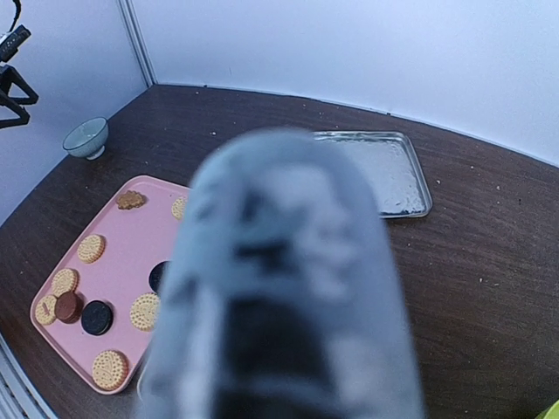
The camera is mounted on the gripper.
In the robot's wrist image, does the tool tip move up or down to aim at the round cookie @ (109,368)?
down

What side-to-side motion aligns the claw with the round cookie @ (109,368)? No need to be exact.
left 198mm

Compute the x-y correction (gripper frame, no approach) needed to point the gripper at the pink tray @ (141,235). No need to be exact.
left 210mm and down 109mm

